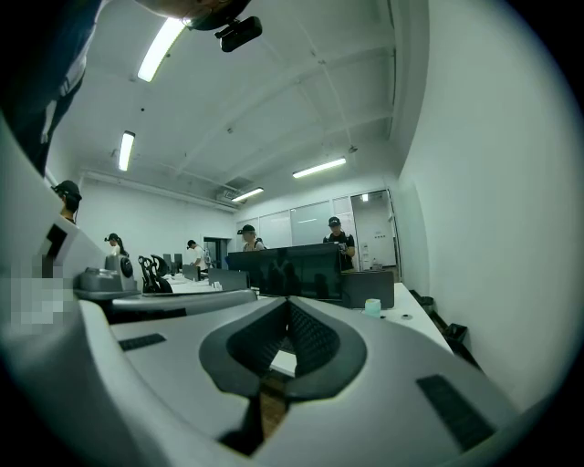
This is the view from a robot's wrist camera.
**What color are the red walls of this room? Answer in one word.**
White

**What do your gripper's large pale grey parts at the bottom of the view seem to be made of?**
They seem to be made of smooth, hard plastic.

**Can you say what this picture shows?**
It is a wide fisheye view over a grey gripper in a bright room, where several people in dark caps stand around desks with dark screens and other equipment under ceiling strip lights.

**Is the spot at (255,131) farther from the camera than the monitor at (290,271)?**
Yes.

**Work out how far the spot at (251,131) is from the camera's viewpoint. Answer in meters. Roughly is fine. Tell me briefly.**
Close to 2.4 metres.

